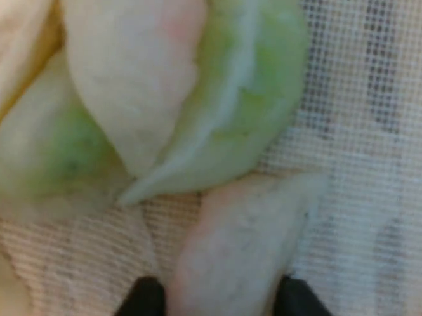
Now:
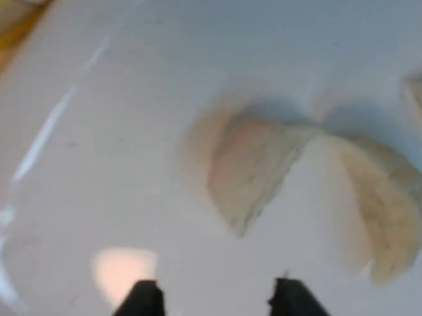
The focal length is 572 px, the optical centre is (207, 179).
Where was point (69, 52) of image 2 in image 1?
out of view
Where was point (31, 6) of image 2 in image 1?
out of view
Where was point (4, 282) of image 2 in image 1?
out of view
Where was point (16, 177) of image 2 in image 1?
out of view
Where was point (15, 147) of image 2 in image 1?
out of view
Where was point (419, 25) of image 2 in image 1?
out of view
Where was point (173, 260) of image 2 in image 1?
out of view
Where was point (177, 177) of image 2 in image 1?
out of view
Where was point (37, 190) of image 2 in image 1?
out of view
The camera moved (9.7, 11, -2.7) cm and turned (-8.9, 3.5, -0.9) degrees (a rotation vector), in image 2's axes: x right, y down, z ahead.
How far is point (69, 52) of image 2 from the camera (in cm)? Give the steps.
Match in image 1: out of view, so can't triangulate
Depth: about 17.1 cm
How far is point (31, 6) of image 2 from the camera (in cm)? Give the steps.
Match in image 1: out of view, so can't triangulate
Depth: about 15.6 cm
